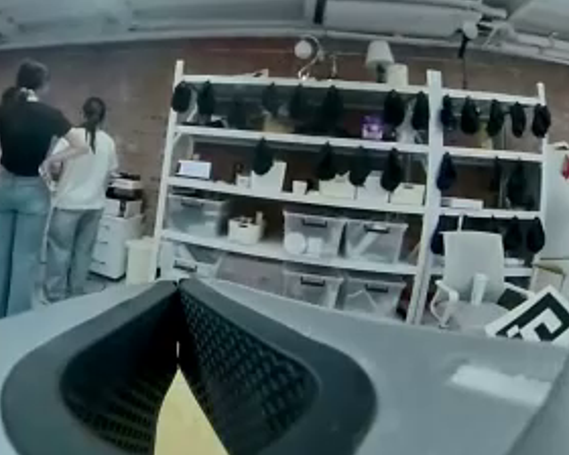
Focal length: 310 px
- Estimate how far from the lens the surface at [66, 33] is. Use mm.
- Somewhere near 2547 mm.
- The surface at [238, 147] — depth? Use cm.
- Approximately 280.7 cm.
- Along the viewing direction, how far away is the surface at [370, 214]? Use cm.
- Estimated at 251.3 cm.
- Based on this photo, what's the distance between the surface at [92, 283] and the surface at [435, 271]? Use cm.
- I'd say 269.5 cm.
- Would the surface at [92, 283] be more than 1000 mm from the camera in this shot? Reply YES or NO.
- YES
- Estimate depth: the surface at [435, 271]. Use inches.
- Its depth is about 94.4 in.
